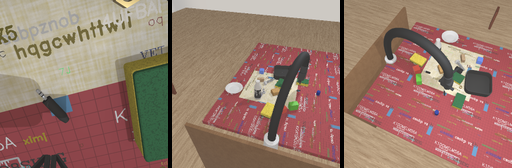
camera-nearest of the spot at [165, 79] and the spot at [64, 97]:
spot at [165, 79]
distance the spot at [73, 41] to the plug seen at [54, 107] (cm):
6.7
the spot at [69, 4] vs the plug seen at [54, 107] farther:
plug seen at [54, 107]
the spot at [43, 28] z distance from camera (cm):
15.9
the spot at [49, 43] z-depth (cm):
16.5
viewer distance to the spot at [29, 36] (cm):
16.1
